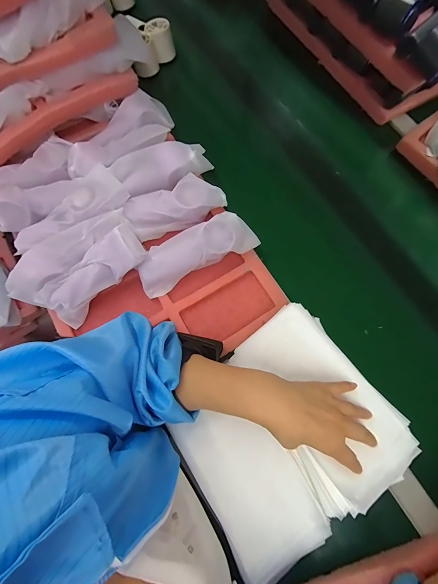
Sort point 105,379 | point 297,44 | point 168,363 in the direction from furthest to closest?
point 297,44, point 168,363, point 105,379

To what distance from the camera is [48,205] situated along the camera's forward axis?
44.6 cm

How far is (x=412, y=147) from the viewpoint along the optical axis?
1.678ft

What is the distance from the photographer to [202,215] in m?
0.459

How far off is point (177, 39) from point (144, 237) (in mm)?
534

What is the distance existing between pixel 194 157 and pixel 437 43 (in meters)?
0.426

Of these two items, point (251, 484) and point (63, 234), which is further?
point (63, 234)

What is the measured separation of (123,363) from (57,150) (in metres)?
0.392

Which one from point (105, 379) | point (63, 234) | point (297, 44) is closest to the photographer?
point (105, 379)

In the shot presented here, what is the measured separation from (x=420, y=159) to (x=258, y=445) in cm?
58.3

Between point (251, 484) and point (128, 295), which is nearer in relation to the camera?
point (251, 484)

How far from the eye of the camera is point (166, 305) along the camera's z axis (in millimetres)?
424

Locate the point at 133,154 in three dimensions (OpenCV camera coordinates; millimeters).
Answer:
(-140, -225, 441)

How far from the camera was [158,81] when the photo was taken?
60.4 centimetres

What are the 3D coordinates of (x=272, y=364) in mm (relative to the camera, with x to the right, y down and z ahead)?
(73, 99, 370)

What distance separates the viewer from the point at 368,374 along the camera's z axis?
50.8 cm

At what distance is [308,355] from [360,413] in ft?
0.302

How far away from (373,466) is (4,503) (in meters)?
0.380

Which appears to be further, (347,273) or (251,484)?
(347,273)

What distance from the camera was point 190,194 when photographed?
0.432 meters

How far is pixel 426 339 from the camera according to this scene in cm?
47.1

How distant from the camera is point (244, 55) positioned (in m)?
0.749

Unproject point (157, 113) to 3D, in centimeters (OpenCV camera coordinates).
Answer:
(-11.4, -33.1, 49.7)
